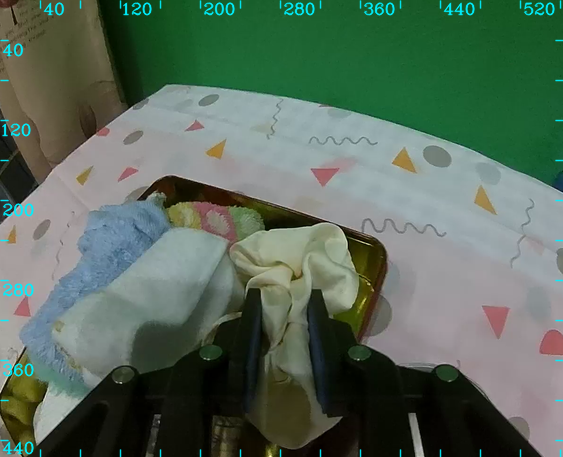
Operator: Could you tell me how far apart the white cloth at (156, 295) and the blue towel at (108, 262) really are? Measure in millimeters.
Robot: around 46 millimetres
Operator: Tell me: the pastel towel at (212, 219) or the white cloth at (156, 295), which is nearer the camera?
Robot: the white cloth
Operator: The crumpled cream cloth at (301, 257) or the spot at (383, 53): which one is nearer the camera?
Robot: the crumpled cream cloth at (301, 257)
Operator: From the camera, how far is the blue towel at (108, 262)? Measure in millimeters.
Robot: around 123 millimetres
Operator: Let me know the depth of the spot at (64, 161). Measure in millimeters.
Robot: around 349 millimetres
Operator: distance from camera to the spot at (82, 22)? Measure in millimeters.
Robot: around 322 millimetres
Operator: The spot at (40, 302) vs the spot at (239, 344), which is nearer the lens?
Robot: the spot at (239, 344)
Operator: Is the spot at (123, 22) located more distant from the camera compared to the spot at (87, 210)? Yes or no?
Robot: yes
